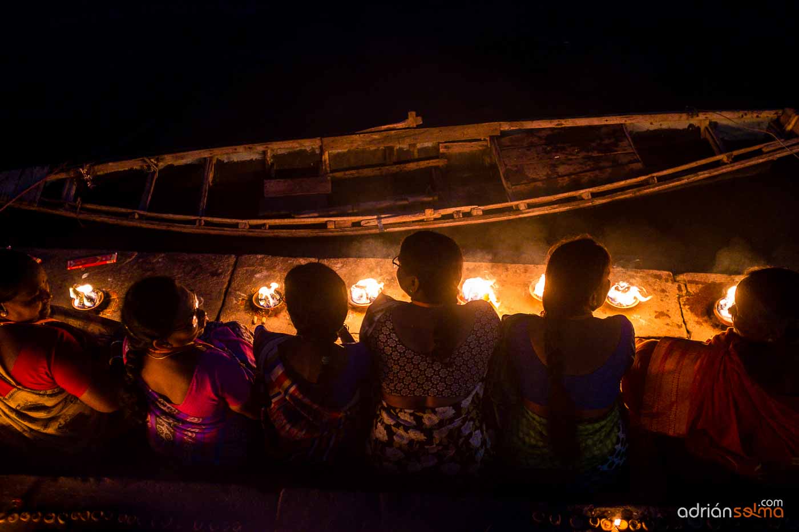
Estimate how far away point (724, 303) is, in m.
4.062
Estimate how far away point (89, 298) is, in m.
4.441
